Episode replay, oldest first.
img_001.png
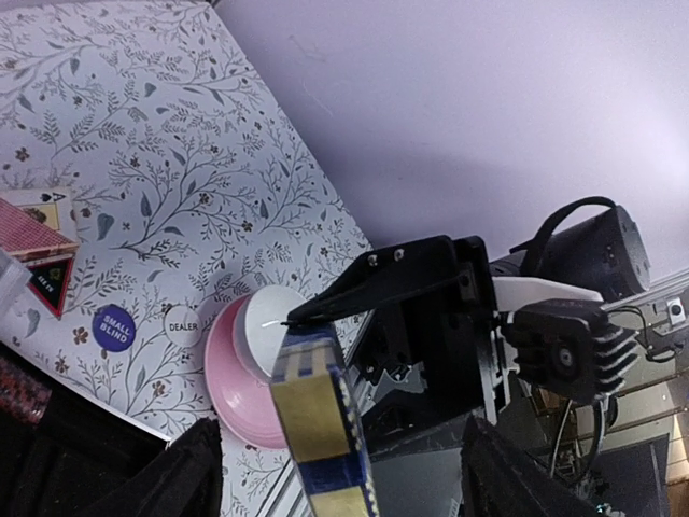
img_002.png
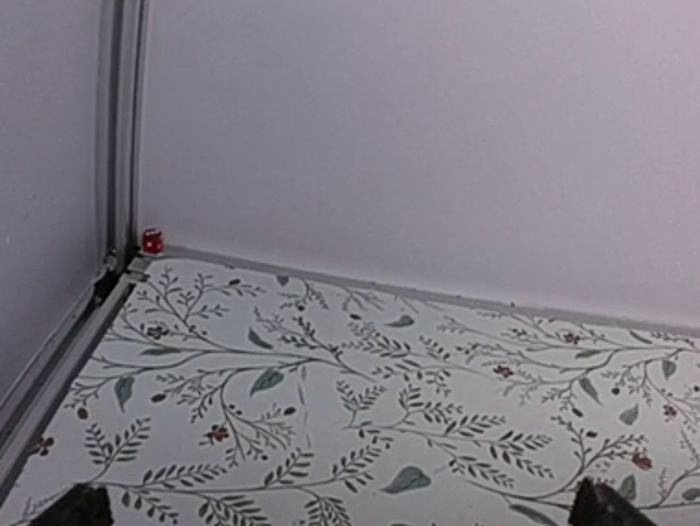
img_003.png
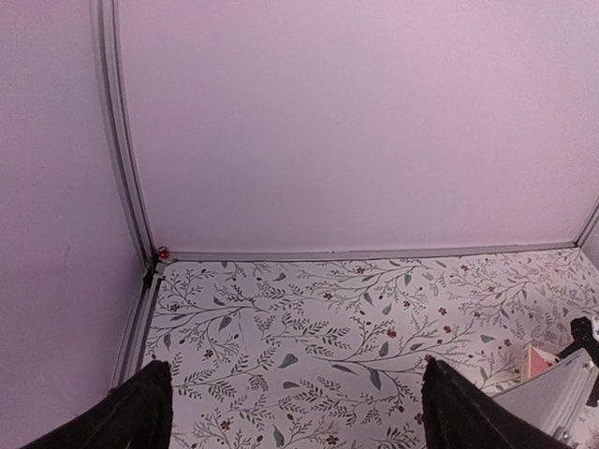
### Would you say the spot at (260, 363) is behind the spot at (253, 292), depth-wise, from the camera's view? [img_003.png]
No

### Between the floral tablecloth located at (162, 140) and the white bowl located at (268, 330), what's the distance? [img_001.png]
28.5 cm

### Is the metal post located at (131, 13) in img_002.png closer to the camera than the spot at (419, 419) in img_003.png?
No

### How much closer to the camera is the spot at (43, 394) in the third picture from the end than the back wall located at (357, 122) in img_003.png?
27.9 cm

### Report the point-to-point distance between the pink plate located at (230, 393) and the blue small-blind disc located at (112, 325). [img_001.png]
14.8 cm

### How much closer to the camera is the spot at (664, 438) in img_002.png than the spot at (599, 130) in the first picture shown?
11.2 cm

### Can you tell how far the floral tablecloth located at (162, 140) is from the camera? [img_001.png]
43.1 cm

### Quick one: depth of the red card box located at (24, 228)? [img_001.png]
24.7 cm

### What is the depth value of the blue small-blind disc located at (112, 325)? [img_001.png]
30.7 cm

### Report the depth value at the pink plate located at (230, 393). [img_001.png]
37.4 cm

